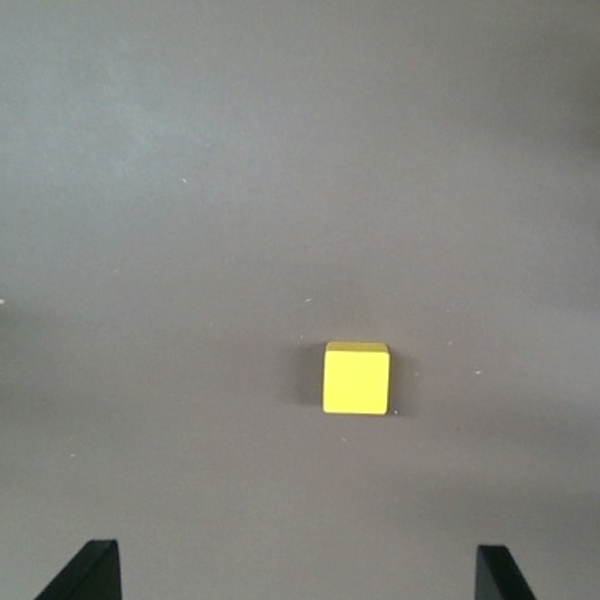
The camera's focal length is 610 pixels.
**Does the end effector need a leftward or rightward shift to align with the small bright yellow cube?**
right

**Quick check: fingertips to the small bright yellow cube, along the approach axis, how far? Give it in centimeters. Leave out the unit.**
30.3

